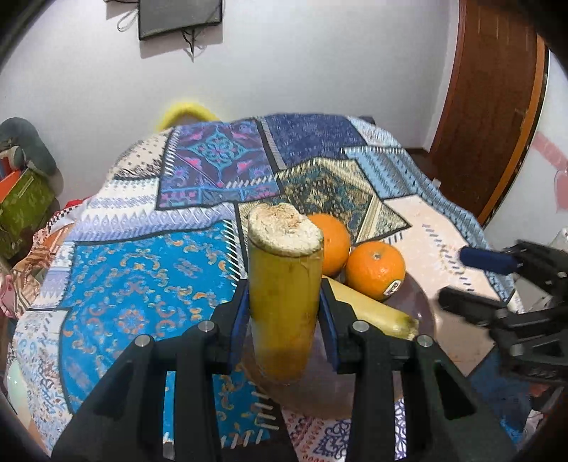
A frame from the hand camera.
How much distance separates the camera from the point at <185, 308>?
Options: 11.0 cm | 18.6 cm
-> 18.6 cm
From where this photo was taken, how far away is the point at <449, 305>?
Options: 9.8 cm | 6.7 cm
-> 9.8 cm
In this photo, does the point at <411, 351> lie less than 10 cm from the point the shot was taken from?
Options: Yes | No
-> Yes
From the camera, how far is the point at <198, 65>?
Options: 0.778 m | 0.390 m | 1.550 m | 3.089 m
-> 0.778 m
